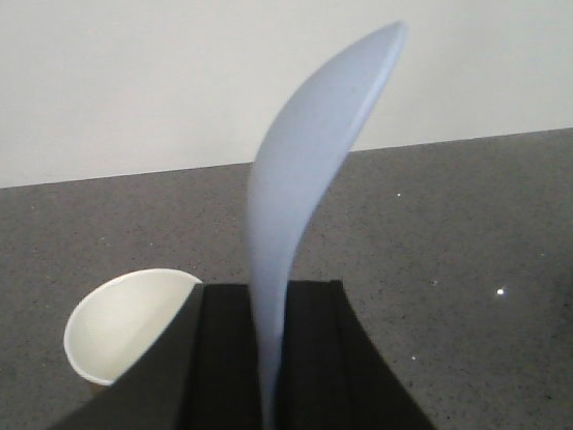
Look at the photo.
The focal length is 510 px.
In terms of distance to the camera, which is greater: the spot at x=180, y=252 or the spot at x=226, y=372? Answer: That's the spot at x=180, y=252.
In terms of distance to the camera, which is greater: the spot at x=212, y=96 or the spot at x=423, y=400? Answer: That's the spot at x=212, y=96.
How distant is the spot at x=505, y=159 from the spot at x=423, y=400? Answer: It comes to 411mm.
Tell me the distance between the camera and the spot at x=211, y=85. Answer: Maybe 643mm.
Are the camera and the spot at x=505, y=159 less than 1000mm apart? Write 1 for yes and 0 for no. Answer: 1
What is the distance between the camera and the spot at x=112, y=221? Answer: Close to 611mm.
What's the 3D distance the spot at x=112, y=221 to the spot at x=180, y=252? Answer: That's roughly 112mm.
